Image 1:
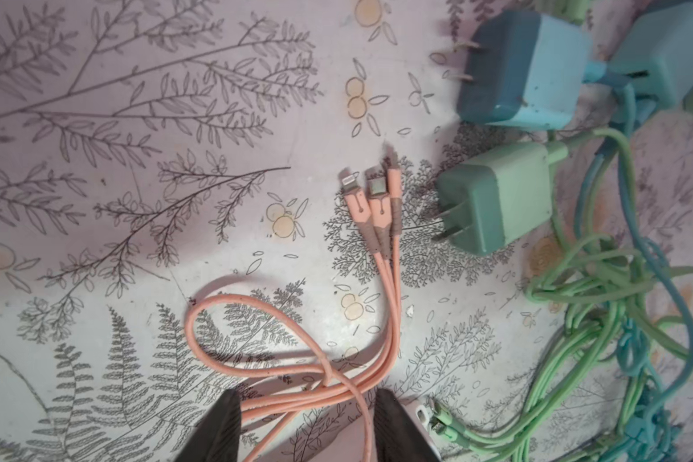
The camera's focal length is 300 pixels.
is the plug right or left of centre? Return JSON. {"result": "right"}
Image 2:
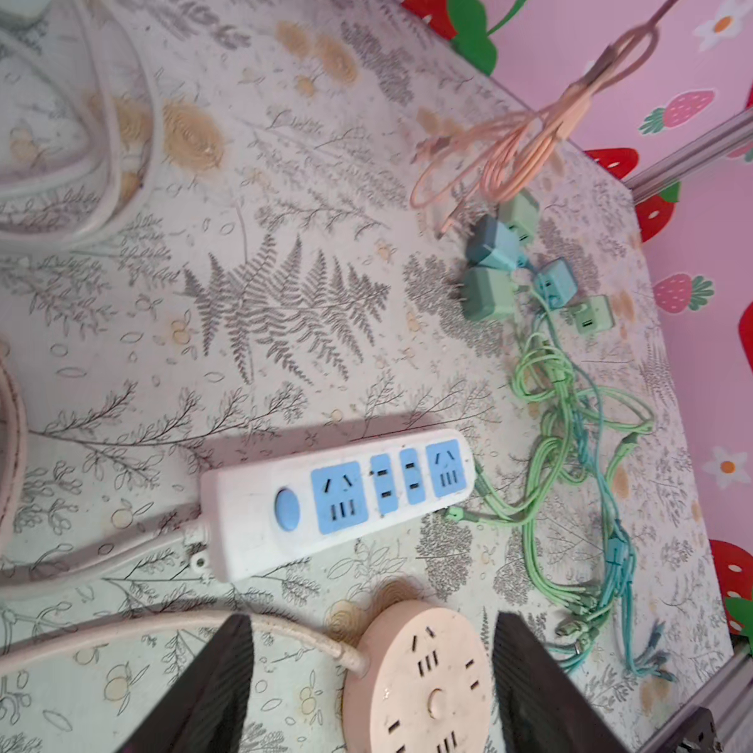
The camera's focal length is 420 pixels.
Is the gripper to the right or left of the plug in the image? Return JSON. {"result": "left"}
